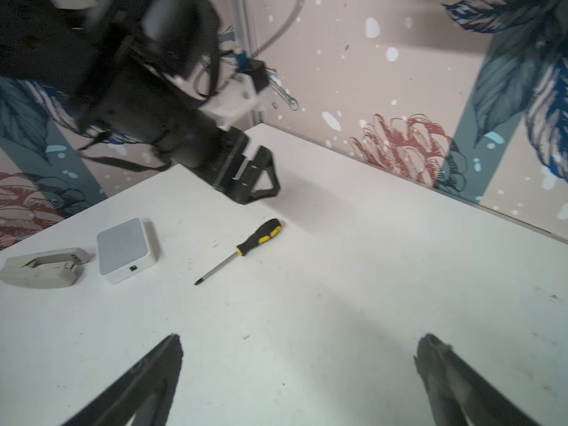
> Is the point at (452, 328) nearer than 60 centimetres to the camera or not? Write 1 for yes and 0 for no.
1
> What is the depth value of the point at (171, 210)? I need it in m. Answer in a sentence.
The point at (171, 210) has a depth from the camera of 0.487 metres.
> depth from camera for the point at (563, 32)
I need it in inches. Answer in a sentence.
The estimated depth of the point at (563, 32) from the camera is 11.3 inches.
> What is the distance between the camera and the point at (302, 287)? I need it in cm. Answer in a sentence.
The z-distance from the camera to the point at (302, 287) is 34.3 centimetres.
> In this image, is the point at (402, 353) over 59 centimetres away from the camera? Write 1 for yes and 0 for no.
0
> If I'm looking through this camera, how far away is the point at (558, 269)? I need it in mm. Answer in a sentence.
The point at (558, 269) appears at a camera distance of 318 millimetres.
